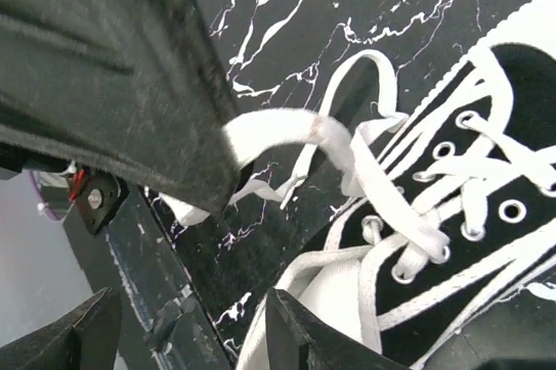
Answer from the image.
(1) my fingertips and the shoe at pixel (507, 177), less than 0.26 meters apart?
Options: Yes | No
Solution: Yes
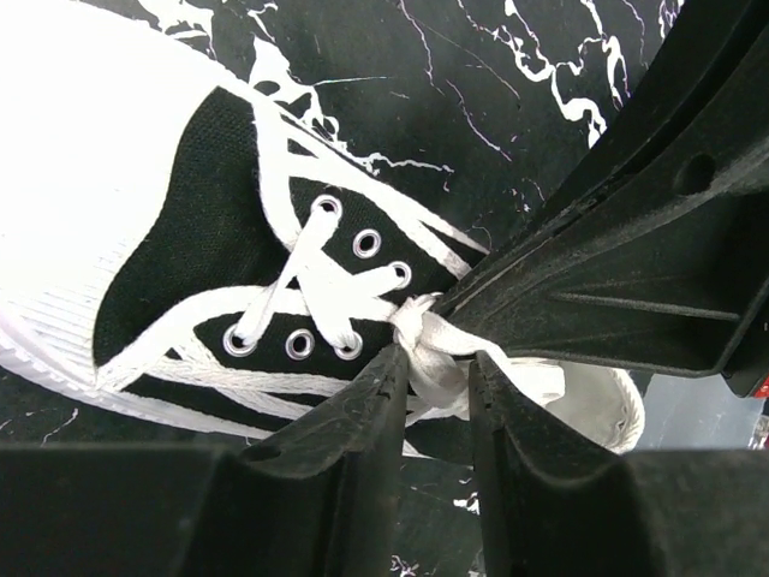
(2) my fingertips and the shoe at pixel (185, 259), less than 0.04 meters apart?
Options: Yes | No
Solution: No
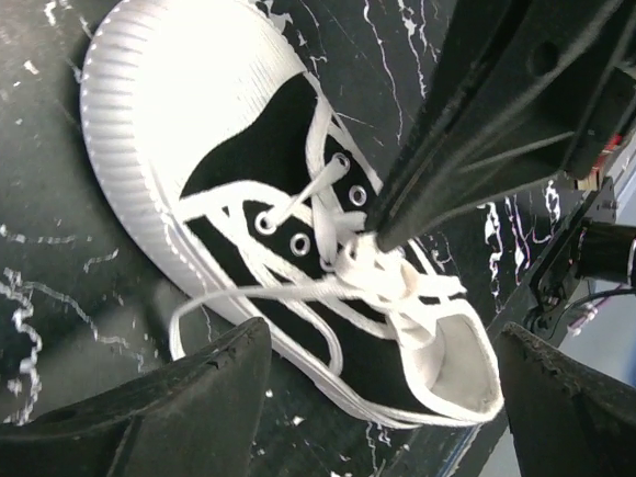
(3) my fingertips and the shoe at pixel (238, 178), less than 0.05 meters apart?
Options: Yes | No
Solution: No
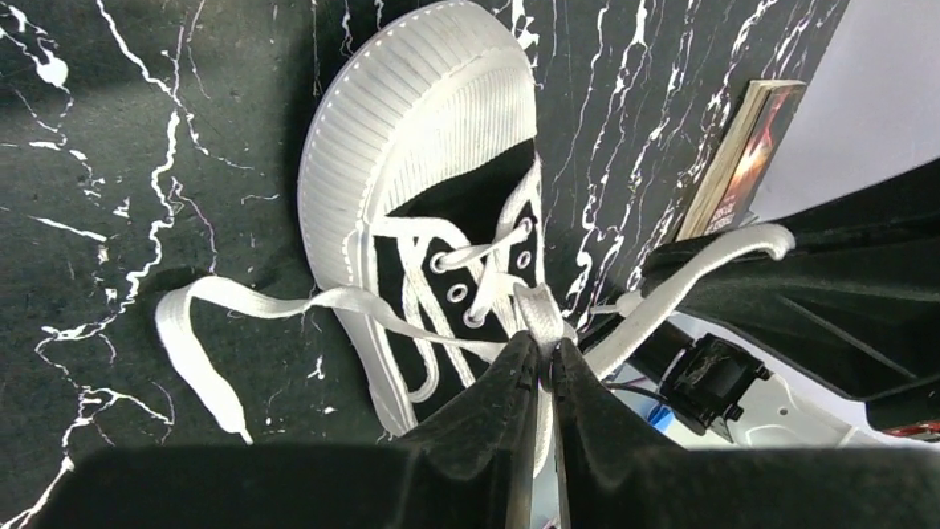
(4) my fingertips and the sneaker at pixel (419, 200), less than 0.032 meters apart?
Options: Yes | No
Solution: No
